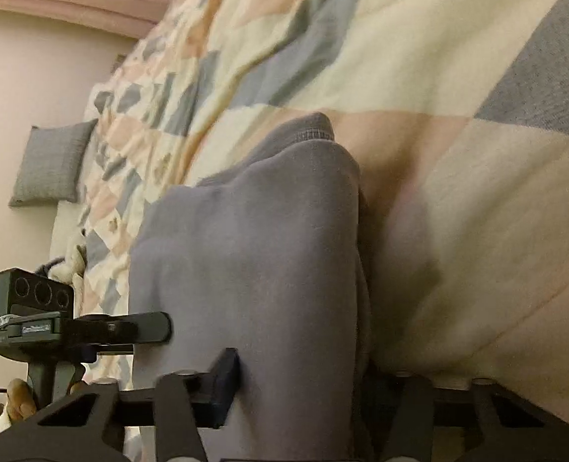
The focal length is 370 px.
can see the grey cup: N.
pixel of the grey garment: column 258, row 256
